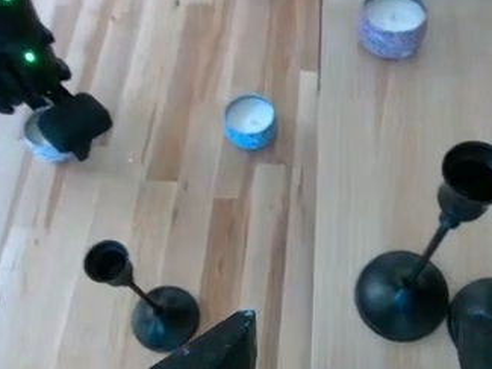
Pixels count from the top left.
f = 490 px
The displacement from the fingertips to the blue-patterned candle cup at pixel 392,21 in the end-effector frame is 60 millimetres right, 106 millimetres up and 387 millimetres forward.
Along the tool axis, the candlestick holder at pixel 167,307 sits beyond the tool tip by 354 millimetres.
The left/right displacement of the candlestick holder at pixel 167,307 relative to the tool tip is 160 millimetres left.
